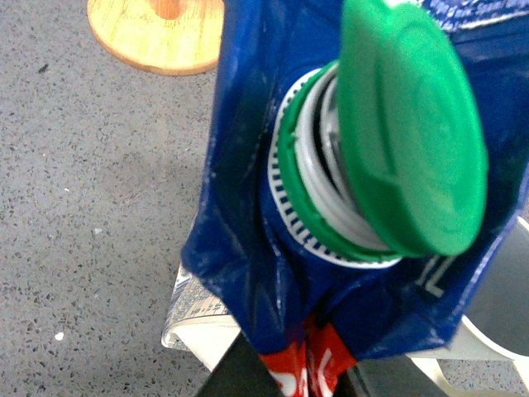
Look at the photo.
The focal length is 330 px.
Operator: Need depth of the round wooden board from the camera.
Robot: The depth is 28.9cm.
